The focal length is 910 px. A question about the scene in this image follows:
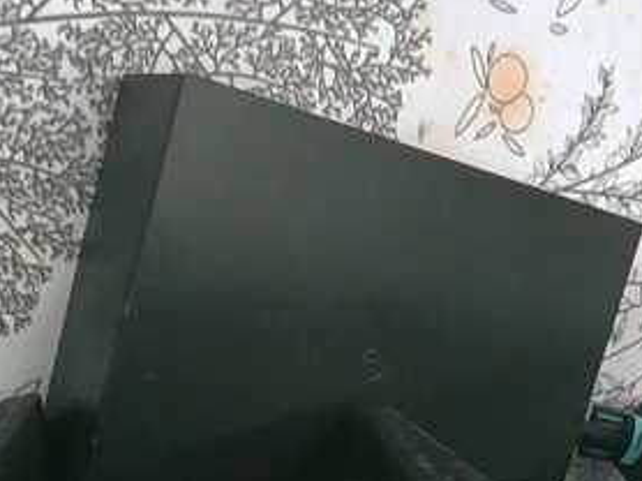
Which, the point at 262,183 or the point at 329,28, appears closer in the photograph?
the point at 262,183

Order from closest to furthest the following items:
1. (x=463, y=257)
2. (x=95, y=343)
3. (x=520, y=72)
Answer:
1. (x=95, y=343)
2. (x=463, y=257)
3. (x=520, y=72)

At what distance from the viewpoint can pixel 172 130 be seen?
0.424 ft

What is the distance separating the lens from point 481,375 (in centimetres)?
16.9

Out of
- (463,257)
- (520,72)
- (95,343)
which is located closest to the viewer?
(95,343)

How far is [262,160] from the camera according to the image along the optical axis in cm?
13.8

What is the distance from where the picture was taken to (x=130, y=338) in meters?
0.130

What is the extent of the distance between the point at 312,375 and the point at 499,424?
0.045 meters

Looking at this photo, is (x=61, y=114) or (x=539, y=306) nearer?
(x=61, y=114)

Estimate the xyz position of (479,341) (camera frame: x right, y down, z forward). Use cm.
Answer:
(2.8, 1.8, 16.8)

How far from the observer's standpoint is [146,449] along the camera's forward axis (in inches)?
5.25

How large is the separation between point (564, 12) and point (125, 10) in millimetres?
94

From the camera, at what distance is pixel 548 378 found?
18.0 cm

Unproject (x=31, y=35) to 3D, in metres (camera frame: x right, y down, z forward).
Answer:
(-0.044, -0.031, 0.138)

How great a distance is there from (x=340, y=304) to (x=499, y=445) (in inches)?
1.94

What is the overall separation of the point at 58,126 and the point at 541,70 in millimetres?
102

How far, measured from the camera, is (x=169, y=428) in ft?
0.444

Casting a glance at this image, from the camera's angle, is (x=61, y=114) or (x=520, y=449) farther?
(x=520, y=449)

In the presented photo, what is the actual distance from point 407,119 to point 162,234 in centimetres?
6.5

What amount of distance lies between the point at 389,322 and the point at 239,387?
0.030 meters

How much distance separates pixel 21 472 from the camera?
0.405ft

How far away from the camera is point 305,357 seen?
14.7 centimetres

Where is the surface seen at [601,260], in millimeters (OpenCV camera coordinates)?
(54, 4, 183)
